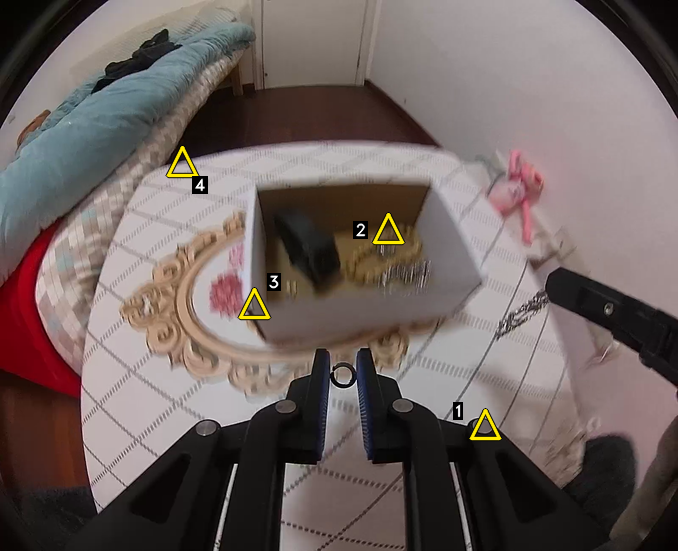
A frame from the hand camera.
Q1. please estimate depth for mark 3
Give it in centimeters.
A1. 16.0 cm.

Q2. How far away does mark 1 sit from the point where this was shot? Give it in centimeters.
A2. 6.5 cm.

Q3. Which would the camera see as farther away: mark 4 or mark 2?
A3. Mark 4.

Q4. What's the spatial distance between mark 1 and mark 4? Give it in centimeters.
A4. 146.4 cm.

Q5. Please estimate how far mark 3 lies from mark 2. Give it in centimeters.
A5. 17.9 cm.

